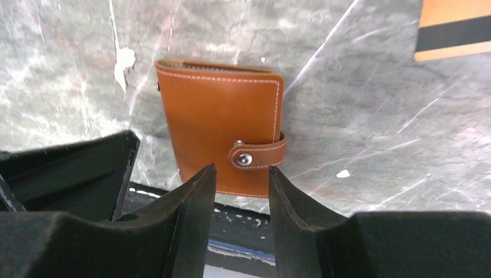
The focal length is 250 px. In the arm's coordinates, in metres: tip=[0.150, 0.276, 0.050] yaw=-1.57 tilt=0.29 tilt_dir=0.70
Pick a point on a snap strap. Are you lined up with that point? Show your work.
Snap strap: pixel (251, 156)
Spot straight below the gripper: (245, 154)
Gap right in the image: about 0.004 m
Gap up in the image: about -0.002 m
Image right, in the arm's axes = (cos(yaw), sin(yaw)) = (cos(-1.57), sin(-1.57)) = (0.001, -1.000)
Image up, in the arm's axes = (-sin(yaw), cos(yaw)) = (1.000, 0.001)
Move = gap right * image right + gap up * image up = 0.004 * (0.001, -1.000) + (-0.002) * (1.000, 0.001) = (-0.002, -0.004) m
Target = tip + move = (0.150, 0.276) + (-0.002, -0.004) = (0.148, 0.272) m
Length of the move = sqrt((-0.002)^2 + (-0.004)^2) = 0.004 m
Lined up (within 0.02 m)? 0.004 < 0.02, so yes
